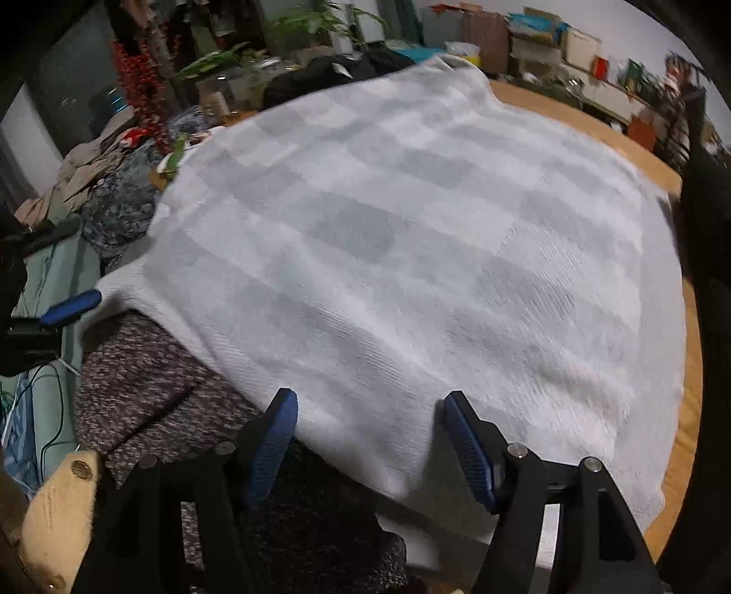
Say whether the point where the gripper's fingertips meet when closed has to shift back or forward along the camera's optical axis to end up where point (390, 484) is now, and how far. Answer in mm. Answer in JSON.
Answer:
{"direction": "back", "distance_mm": 27}

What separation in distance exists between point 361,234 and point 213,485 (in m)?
0.15

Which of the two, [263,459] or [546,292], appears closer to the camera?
[263,459]

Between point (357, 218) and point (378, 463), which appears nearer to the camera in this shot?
point (378, 463)

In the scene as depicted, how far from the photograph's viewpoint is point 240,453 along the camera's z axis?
6.8cm

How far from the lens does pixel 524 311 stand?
0.409 feet

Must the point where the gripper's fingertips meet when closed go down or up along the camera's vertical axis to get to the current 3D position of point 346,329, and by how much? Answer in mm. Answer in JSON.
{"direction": "up", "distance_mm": 31}

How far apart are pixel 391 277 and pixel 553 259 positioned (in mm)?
98

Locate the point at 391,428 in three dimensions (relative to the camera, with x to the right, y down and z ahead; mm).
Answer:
(9, 46, 110)

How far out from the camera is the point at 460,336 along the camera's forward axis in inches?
4.91

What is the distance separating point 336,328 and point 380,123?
8.42 inches

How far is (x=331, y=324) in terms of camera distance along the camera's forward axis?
132 mm

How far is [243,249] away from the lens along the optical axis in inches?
6.61

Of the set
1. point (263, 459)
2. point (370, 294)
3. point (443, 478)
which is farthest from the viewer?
point (370, 294)

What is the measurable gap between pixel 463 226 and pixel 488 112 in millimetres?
209

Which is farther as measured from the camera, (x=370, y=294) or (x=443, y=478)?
(x=370, y=294)

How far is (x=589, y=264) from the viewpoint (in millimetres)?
131

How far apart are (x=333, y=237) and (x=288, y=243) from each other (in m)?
0.03

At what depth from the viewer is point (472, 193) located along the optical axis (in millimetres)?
168

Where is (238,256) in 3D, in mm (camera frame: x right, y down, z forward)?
(-86, -41, 166)

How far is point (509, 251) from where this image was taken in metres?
0.14

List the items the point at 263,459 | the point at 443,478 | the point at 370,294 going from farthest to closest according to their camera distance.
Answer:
the point at 370,294 > the point at 443,478 > the point at 263,459

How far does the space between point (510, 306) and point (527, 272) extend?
2.6 cm

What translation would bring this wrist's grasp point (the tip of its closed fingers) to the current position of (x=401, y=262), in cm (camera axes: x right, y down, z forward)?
(1.6, -6.6, 1.8)

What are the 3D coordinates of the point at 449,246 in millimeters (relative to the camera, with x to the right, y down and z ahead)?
(45, -40, 149)

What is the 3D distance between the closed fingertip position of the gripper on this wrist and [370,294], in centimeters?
4.9

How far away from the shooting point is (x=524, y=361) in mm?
114
